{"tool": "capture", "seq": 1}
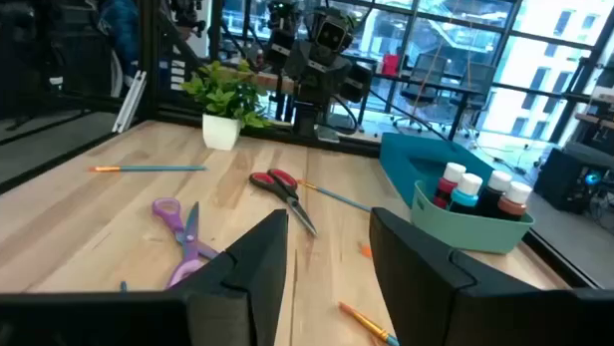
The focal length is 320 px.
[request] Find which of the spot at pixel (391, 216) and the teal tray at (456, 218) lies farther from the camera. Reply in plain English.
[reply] From the camera's viewpoint, the farther of the spot at pixel (391, 216) and the teal tray at (456, 218) is the teal tray at (456, 218).
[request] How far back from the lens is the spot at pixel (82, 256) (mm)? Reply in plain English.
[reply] From where the picture was taken, the spot at pixel (82, 256) is about 320 mm away.
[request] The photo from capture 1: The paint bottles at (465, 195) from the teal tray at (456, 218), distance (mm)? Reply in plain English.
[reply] The real-world distance between the paint bottles at (465, 195) and the teal tray at (456, 218) is approximately 37 mm.
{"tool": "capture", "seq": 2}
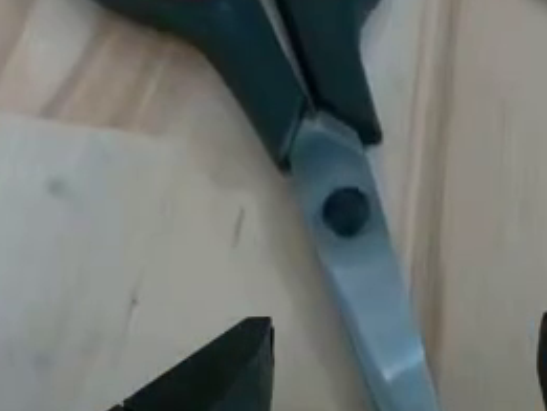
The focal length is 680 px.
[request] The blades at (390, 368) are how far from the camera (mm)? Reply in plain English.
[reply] The blades at (390, 368) appear at a camera distance of 128 mm.
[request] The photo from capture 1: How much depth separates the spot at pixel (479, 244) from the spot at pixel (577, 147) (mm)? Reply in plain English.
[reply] Relative to the spot at pixel (479, 244), the spot at pixel (577, 147) is further back by 2855 mm.
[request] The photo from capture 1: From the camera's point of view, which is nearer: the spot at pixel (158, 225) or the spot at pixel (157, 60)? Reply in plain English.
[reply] Of the two, the spot at pixel (158, 225) and the spot at pixel (157, 60), the one nearest the camera is the spot at pixel (158, 225).
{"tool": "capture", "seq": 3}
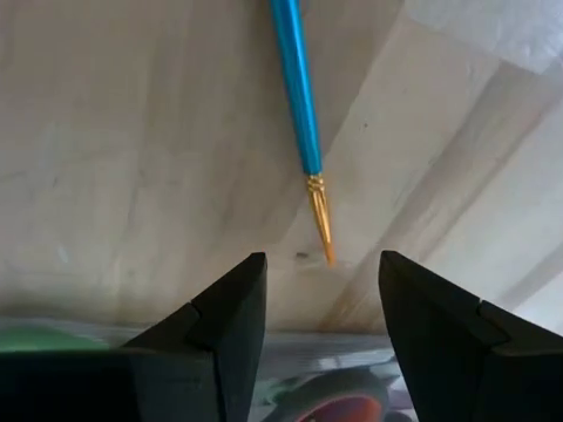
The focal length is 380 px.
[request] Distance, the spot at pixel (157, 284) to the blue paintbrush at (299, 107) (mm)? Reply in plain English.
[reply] The Euclidean distance from the spot at pixel (157, 284) to the blue paintbrush at (299, 107) measures 74 mm.
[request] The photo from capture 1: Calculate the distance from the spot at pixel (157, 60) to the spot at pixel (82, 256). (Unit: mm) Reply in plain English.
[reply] Between the spot at pixel (157, 60) and the spot at pixel (82, 256), the distance is 510 mm.
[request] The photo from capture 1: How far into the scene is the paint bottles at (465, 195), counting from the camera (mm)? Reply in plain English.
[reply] The paint bottles at (465, 195) sit 439 mm from the camera.
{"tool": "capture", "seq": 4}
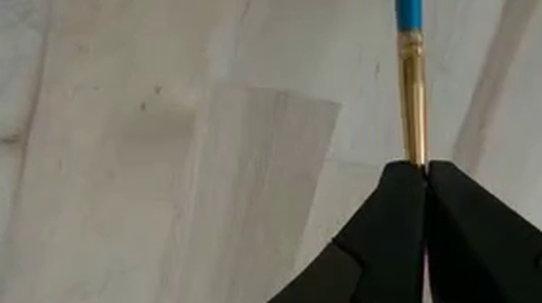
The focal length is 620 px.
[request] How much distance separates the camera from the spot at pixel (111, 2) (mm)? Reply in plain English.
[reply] The camera sees the spot at pixel (111, 2) at a depth of 183 mm.
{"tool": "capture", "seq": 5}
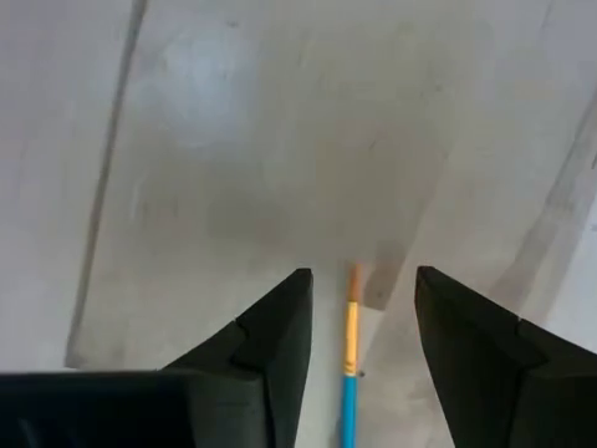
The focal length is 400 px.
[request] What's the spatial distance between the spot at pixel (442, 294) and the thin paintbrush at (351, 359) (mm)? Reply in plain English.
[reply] The estimated distance from the thin paintbrush at (351, 359) to the spot at pixel (442, 294) is 55 mm.
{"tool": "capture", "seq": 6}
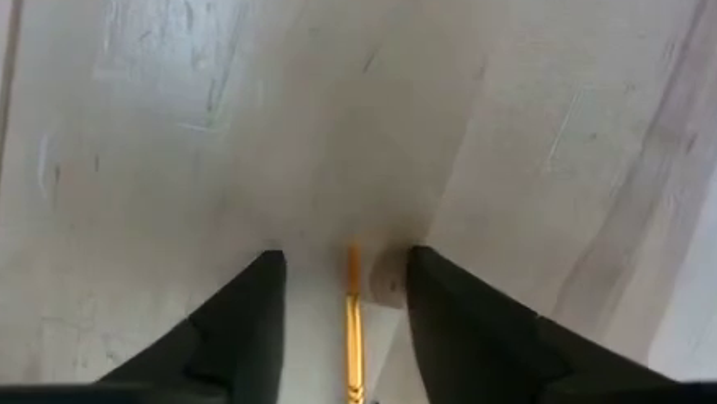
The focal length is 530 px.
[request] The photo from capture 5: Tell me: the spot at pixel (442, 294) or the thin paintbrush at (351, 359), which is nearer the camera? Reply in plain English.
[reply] Looking at the spot at pixel (442, 294) and the thin paintbrush at (351, 359), the camera sits closer to the spot at pixel (442, 294).
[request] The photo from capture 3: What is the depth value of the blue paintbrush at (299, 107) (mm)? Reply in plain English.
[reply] The blue paintbrush at (299, 107) appears at a camera distance of 84 mm.
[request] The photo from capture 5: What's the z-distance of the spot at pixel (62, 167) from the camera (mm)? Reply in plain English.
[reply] The spot at pixel (62, 167) sits 110 mm from the camera.
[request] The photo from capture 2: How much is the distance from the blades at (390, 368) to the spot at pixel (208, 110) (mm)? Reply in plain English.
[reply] From the blades at (390, 368) to the spot at pixel (208, 110) it is 71 mm.
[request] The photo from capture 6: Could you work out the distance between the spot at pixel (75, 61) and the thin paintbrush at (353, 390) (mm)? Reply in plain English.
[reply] Going straight from the spot at pixel (75, 61) to the thin paintbrush at (353, 390) covers 67 mm.
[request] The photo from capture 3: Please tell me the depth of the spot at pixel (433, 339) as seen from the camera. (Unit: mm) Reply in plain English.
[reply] As far as I can tell, the spot at pixel (433, 339) is 73 mm from the camera.
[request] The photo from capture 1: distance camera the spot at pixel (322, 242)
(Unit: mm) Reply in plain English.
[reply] From where the picture was taken, the spot at pixel (322, 242) is about 419 mm away.
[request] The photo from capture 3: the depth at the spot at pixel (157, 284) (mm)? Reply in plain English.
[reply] Relative to the camera, the spot at pixel (157, 284) sits at a depth of 122 mm.
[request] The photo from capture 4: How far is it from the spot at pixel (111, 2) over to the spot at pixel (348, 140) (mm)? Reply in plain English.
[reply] The spot at pixel (111, 2) and the spot at pixel (348, 140) sit about 83 mm from each other.
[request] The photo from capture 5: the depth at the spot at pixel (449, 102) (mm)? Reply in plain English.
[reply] Along the camera's viewing axis, the spot at pixel (449, 102) is 108 mm out.
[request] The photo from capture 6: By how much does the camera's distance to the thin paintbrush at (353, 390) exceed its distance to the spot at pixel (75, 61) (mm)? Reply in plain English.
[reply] Along the optical axis, the thin paintbrush at (353, 390) is offset behind the spot at pixel (75, 61) by 20 mm.
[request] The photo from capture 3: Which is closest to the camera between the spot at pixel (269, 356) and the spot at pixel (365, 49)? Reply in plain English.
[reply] In the depth comparison of the spot at pixel (269, 356) and the spot at pixel (365, 49), the closer one is the spot at pixel (365, 49).
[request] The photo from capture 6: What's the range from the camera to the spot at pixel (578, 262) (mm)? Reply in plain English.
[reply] The distance between the lens and the spot at pixel (578, 262) is 89 mm.
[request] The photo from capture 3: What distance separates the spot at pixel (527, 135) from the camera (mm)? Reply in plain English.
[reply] The depth of the spot at pixel (527, 135) is 103 mm.
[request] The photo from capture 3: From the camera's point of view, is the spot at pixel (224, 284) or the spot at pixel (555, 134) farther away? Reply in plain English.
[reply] Of the spot at pixel (555, 134) and the spot at pixel (224, 284), the one sitting further away is the spot at pixel (555, 134).
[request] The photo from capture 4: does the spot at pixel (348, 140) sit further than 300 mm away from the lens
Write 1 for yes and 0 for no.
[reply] 0
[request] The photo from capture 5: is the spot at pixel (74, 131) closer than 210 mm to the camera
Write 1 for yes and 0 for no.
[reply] 1
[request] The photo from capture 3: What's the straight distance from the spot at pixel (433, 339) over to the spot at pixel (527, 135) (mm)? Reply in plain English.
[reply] The distance separating the spot at pixel (433, 339) and the spot at pixel (527, 135) is roughly 67 mm.
